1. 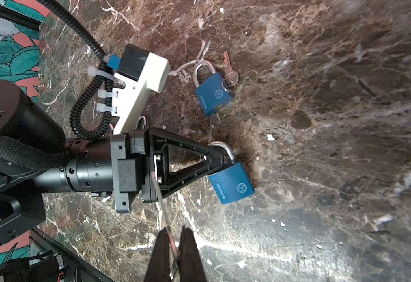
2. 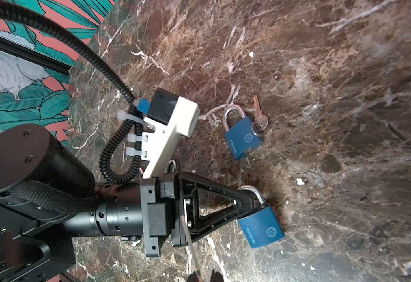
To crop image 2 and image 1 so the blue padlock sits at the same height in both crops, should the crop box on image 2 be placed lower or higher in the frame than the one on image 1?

lower

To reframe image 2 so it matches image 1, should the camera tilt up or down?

down

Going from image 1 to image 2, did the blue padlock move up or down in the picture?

down

